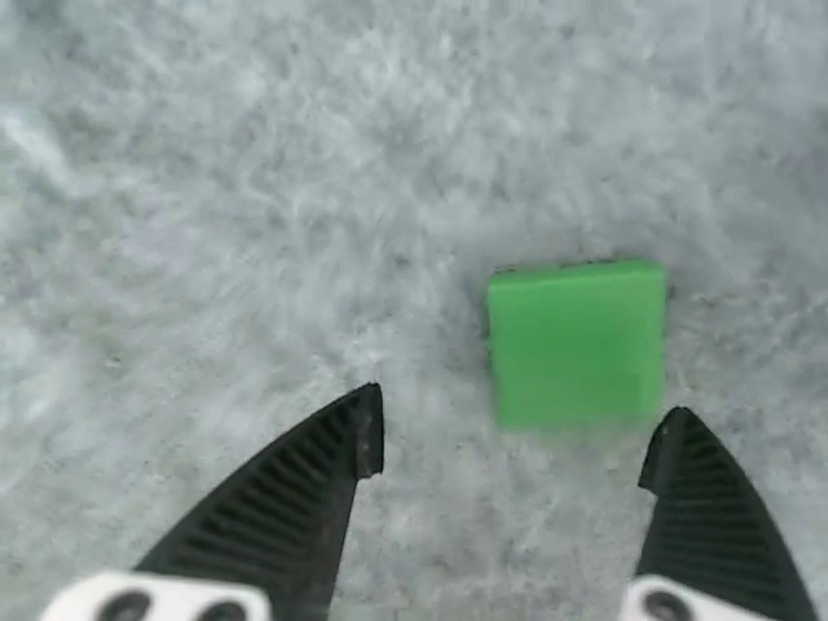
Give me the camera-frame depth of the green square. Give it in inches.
4.9 in
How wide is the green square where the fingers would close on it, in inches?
1.4 in
